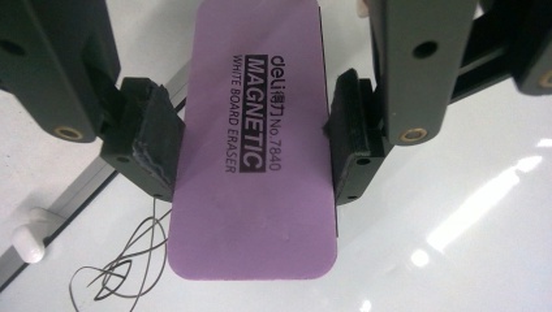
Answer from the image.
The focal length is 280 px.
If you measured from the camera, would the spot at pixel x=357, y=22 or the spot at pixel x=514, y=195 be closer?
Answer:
spot at pixel x=514, y=195
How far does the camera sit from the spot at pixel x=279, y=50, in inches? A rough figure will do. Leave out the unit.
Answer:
4
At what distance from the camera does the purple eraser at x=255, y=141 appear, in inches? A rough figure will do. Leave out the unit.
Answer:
4
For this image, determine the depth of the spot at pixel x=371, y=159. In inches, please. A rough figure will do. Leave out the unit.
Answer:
3
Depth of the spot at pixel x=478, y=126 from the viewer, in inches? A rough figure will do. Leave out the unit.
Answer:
5
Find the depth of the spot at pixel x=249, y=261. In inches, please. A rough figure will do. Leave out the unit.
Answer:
3
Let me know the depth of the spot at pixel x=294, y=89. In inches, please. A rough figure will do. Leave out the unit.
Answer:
4
